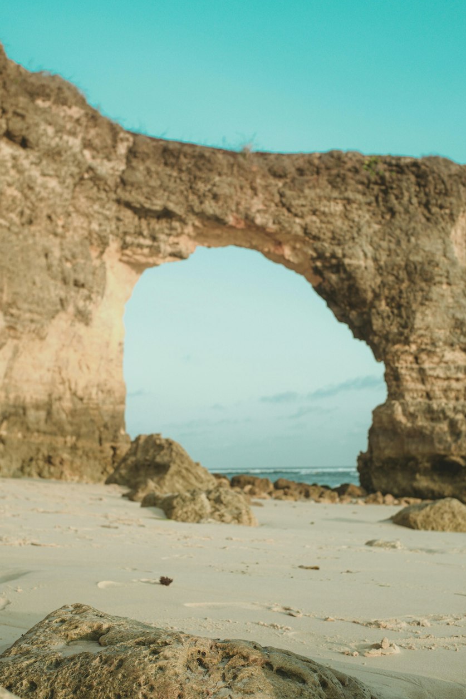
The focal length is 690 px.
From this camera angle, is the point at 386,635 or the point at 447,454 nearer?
the point at 386,635

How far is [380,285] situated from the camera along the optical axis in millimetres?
14225

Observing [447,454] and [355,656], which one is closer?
[355,656]

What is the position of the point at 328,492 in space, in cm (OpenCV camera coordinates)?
(182, 274, 1320)

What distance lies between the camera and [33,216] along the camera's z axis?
39.6 ft

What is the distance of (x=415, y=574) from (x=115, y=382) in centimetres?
914

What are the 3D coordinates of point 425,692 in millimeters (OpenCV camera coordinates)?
(695, 1238, 2482)

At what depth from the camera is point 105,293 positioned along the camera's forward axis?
519 inches

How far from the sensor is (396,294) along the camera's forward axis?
14232mm

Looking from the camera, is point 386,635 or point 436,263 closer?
point 386,635

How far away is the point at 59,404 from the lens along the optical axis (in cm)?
1228

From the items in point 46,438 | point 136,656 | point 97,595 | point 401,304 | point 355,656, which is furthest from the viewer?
point 401,304

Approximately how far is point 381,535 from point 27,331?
717 cm

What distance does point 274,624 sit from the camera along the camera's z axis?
125 inches

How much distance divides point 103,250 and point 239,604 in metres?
10.3

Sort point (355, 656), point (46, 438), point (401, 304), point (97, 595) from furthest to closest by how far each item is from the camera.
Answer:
point (401, 304) → point (46, 438) → point (97, 595) → point (355, 656)

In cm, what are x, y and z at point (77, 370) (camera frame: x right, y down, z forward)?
(-280, 38, 1258)

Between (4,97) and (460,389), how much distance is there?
32.6 feet

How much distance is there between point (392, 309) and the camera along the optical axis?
46.9ft

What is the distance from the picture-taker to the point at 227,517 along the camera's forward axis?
7.02 metres

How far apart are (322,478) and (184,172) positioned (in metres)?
28.0

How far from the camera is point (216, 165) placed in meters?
13.6

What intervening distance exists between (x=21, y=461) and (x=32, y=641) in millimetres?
9664
